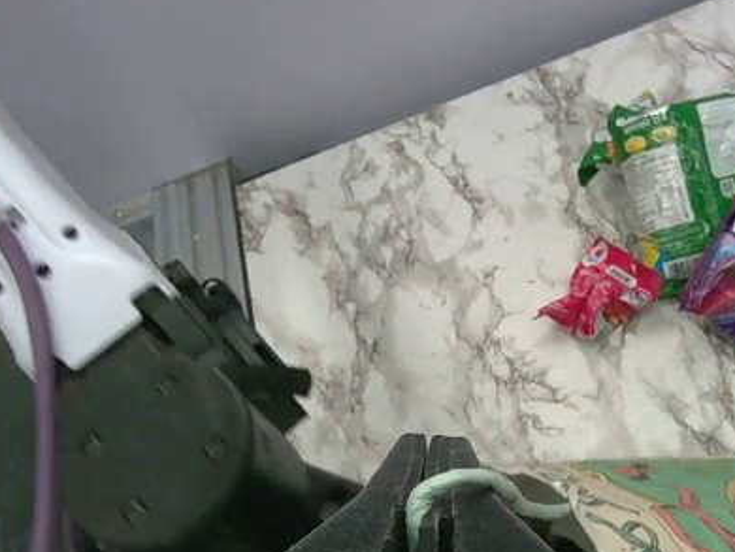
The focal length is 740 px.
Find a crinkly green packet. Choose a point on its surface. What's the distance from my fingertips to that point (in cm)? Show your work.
Where the fingertips would meet: at (431, 447), depth ≈ 14.9 cm
Crinkly green packet: at (685, 155), depth ≈ 55.3 cm
Forward = object depth − fingertip depth = 55.3 − 14.9 = 40.4 cm
Right of the fingertips ≈ 17.1 cm
Down from the fingertips ≈ -16.8 cm
Total distance = √(forward² + right² + down²) = √(40.4² + 17.1² + (-16.8)²) = 47.0 cm
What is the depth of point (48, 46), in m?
0.672
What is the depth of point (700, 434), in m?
0.507
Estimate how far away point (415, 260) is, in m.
0.666
